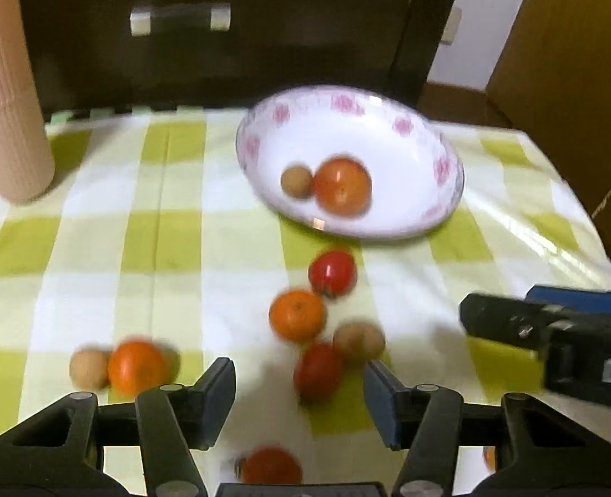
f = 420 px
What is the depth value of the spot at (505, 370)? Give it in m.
0.252 m
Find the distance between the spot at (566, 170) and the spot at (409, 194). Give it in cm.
61.9 cm
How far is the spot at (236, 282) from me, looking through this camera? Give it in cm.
27.0 cm
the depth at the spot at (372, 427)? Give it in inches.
8.7 in
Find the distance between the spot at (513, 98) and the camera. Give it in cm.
86.6 cm
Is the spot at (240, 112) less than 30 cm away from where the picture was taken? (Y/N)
N
